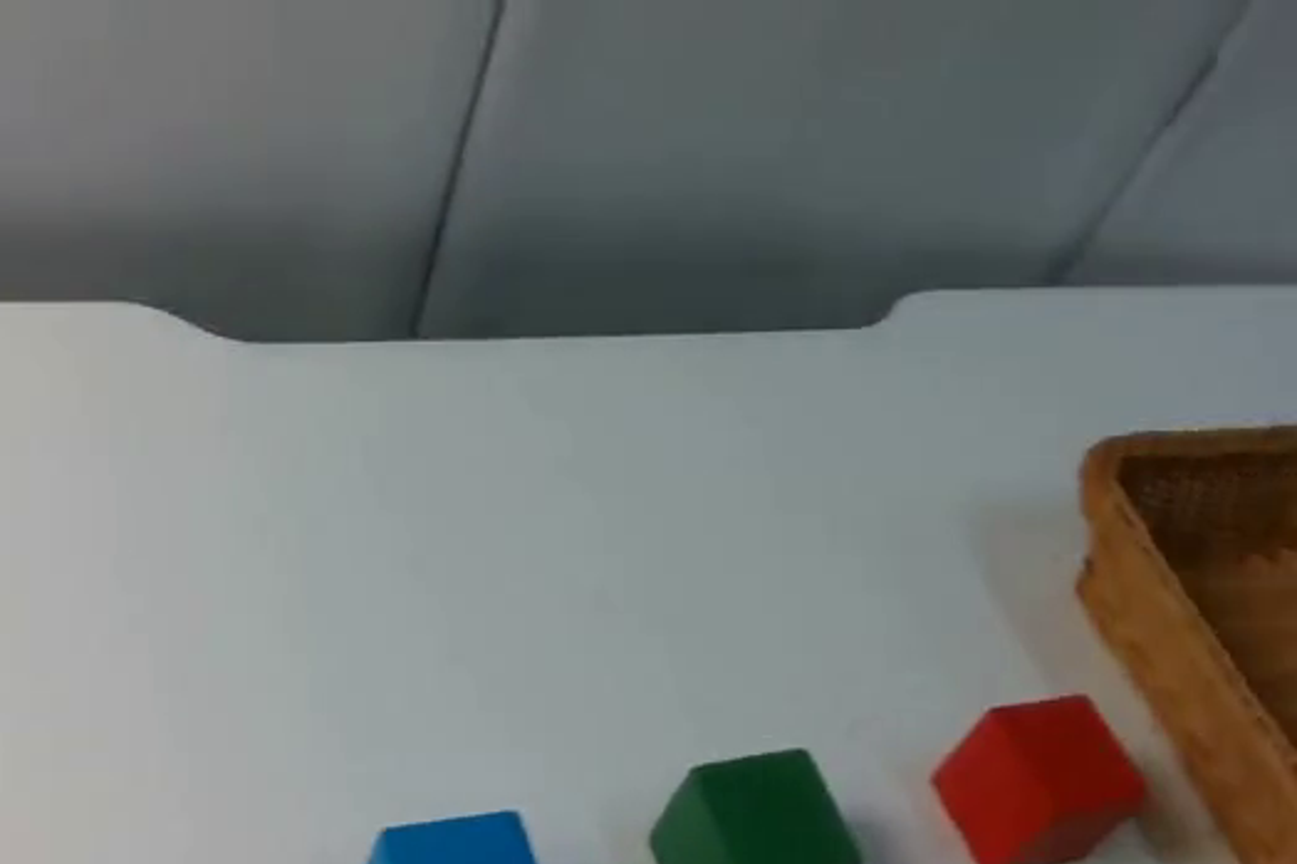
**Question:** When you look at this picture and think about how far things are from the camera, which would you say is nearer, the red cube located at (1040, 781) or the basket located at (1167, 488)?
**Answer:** It looks like the red cube is nearer.

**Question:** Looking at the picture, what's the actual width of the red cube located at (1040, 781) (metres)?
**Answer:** I'd say 0.068 metres.

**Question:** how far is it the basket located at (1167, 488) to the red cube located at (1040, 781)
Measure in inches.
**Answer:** The distance is about 8.4 inches.

